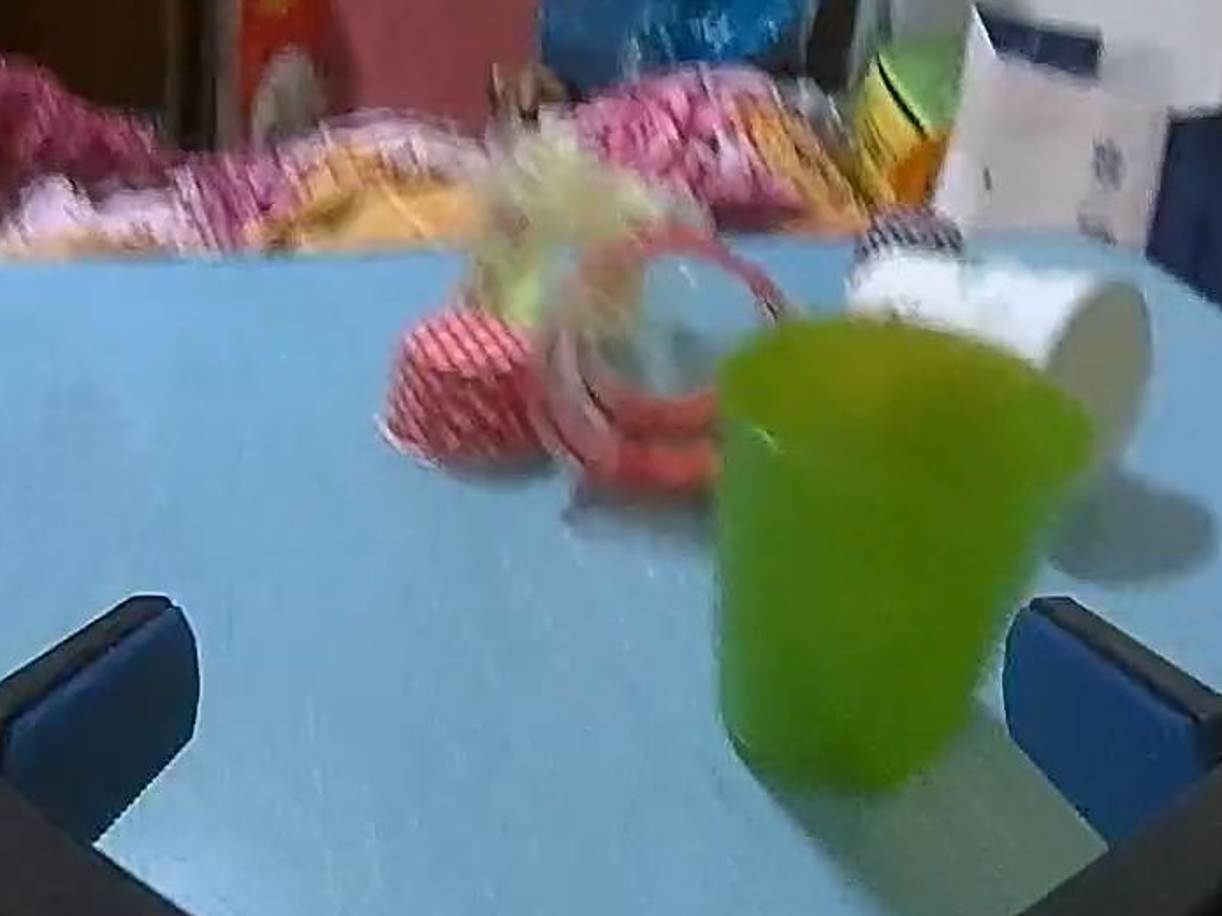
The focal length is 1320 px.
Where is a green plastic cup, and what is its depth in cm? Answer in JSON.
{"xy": [872, 552], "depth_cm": 23.0}
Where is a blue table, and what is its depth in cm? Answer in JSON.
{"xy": [178, 473], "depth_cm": 35.8}
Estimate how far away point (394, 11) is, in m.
2.857
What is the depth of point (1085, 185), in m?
0.921
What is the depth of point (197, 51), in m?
2.576
